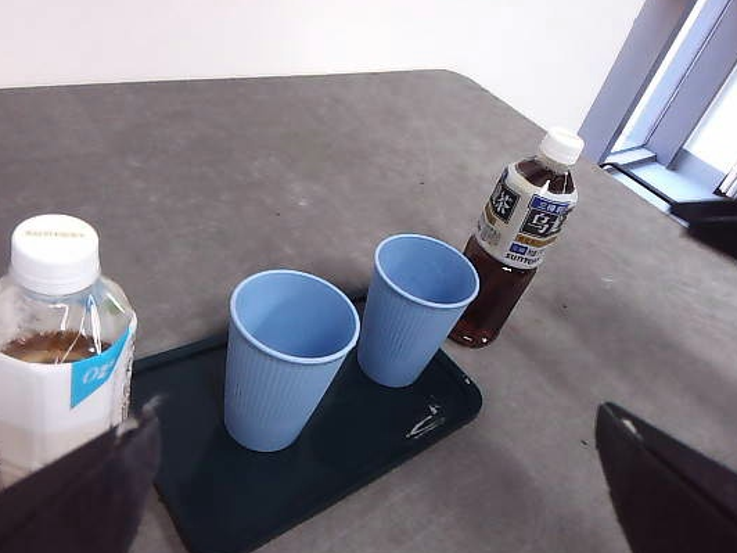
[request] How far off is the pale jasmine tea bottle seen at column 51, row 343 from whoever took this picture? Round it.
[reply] The pale jasmine tea bottle seen at column 51, row 343 is at a depth of 0.25 metres.
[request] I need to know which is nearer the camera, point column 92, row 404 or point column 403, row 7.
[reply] In the depth comparison of point column 92, row 404 and point column 403, row 7, the closer one is point column 92, row 404.
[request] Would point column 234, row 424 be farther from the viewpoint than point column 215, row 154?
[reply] no
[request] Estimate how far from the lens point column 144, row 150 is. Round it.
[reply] The camera sees point column 144, row 150 at a depth of 0.69 metres.
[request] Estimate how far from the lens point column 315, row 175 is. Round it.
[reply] The distance from the camera to point column 315, row 175 is 0.76 metres.
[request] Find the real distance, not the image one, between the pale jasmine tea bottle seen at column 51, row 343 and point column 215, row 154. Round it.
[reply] The distance from the pale jasmine tea bottle seen at column 51, row 343 to point column 215, row 154 is 0.51 metres.
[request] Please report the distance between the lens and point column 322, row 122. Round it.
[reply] The camera is separated from point column 322, row 122 by 0.87 metres.
